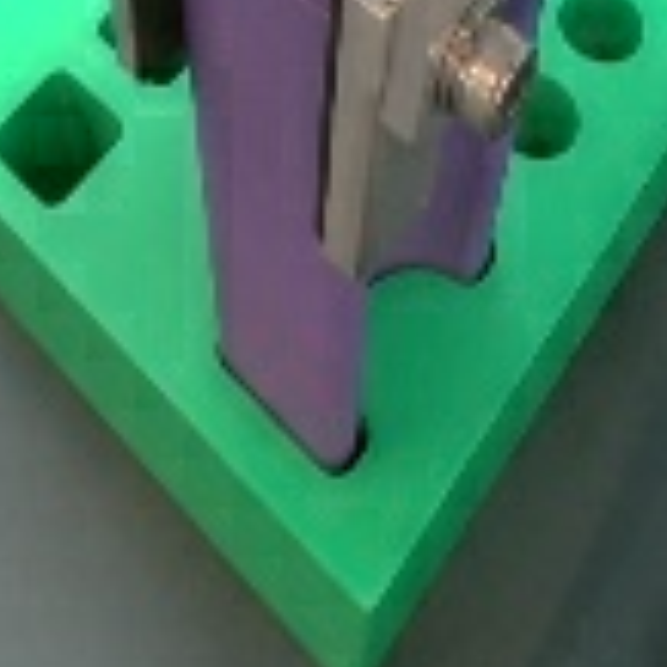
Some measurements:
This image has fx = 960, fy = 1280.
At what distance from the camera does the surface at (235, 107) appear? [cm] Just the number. 15.0
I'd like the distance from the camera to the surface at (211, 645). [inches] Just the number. 9.4
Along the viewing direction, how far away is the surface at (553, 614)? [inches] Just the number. 9.7
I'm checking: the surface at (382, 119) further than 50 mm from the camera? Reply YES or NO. YES.
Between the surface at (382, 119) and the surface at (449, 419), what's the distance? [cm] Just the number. 9.8
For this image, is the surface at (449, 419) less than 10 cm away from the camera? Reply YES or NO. NO.
